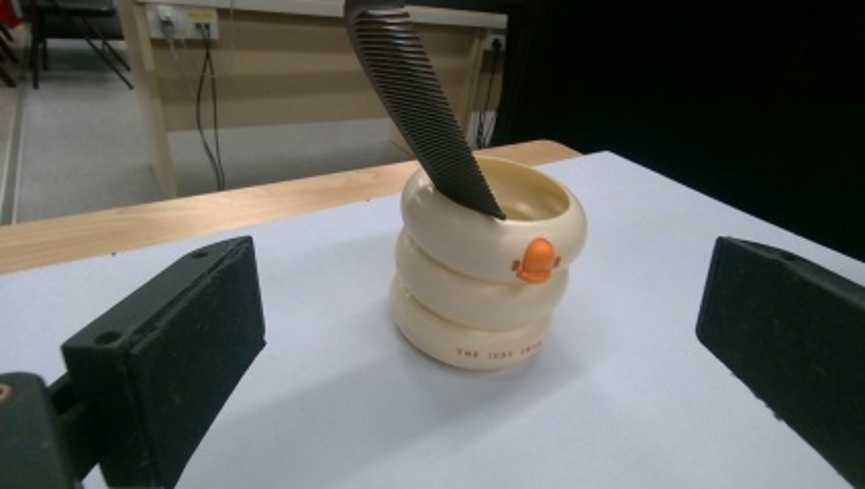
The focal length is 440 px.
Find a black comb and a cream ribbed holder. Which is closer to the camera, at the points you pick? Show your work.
Black comb: pixel (386, 41), depth ~ 15.8 cm
Cream ribbed holder: pixel (478, 286), depth ~ 22.5 cm
Depths: 15.8 < 22.5
Answer: black comb
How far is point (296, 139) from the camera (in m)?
2.29
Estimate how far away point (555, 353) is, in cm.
28.6
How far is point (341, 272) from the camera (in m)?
0.32
